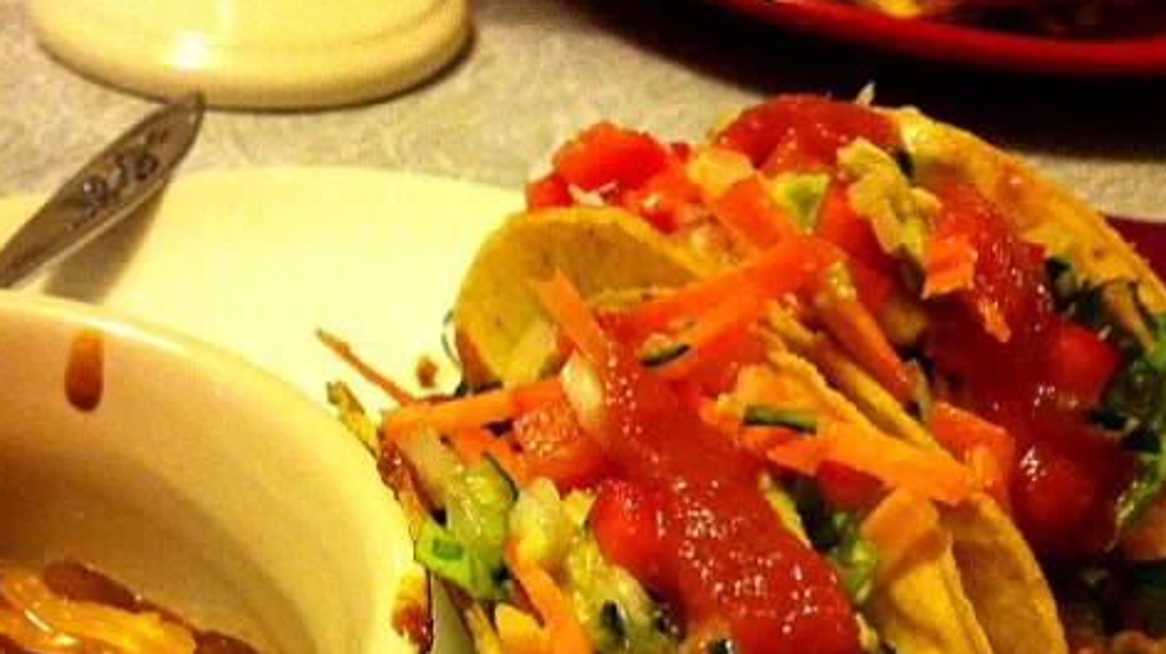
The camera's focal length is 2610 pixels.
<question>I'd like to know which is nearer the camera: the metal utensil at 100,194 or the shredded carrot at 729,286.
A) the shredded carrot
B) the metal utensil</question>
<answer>A</answer>
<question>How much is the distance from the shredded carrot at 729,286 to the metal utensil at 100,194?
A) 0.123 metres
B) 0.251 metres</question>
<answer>A</answer>
